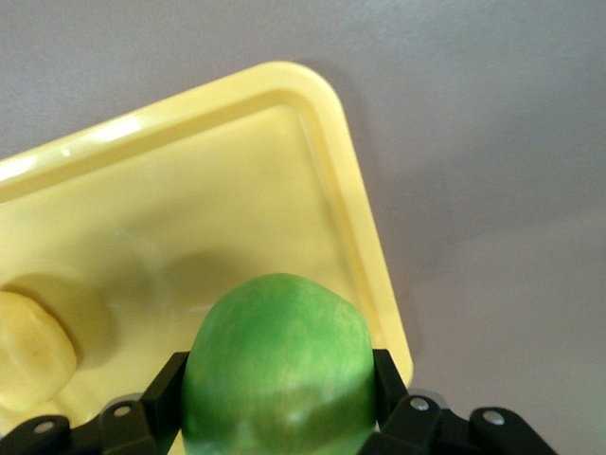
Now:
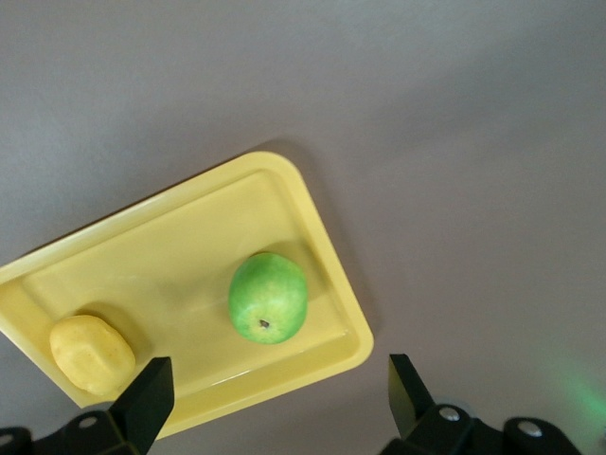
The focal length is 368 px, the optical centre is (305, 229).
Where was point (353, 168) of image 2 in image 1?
[414, 116]
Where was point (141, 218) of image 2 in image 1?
[101, 157]
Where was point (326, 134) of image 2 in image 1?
[382, 59]
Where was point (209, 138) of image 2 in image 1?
[212, 47]
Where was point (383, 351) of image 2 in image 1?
[417, 386]
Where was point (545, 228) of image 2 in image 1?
out of view
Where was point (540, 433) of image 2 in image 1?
on the gripper
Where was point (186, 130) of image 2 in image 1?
[178, 30]
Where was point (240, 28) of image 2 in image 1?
out of view
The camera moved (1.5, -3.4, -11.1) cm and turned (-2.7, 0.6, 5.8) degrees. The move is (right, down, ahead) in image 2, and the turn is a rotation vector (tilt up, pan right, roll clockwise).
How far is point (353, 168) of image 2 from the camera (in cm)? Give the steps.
Match in image 1: (414, 116)
Lens distortion: small
Corrected for the turn = (414, 116) rotated by (2.7, -0.6, -5.8) degrees = (399, 87)
Disparity in y = 87 - 168 = -81 px
Pixels from centre = 87 - 229 = -142 px
Depth = (focal length · move down - pixels from centre · move ahead) / disparity = (368 · (-3.4) - (-142) · (-11.1)) / (-81) = (-1251.2 - 1576.2) / (-81) = -2827.4 / (-81) = 34.9 cm
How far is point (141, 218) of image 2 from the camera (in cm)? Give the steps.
Match in image 1: (101, 157)
Lens distortion: small
Corrected for the turn = (101, 157) rotated by (2.7, -0.6, -5.8) degrees = (87, 160)
Disparity in y = 160 - 218 = -58 px
Pixels from centre = 160 - 229 = -69 px
Depth = (focal length · move down - pixels from centre · move ahead) / disparity = (368 · (-3.4) - (-69) · (-11.1)) / (-58) = (-1251.2 - 765.9) / (-58) = -2017.1 / (-58) = 34.8 cm
